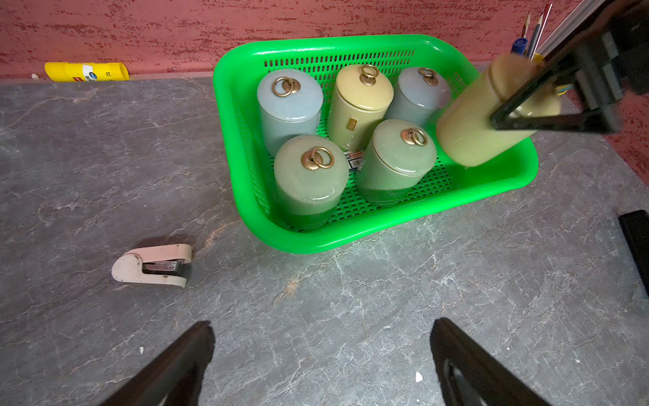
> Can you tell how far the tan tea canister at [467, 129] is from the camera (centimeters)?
25.0 cm
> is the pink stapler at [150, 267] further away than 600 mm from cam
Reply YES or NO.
NO
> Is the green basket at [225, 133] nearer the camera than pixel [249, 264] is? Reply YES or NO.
YES
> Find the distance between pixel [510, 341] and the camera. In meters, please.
0.285 m
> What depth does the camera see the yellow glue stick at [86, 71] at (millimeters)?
352 mm
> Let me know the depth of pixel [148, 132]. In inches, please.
12.9 in
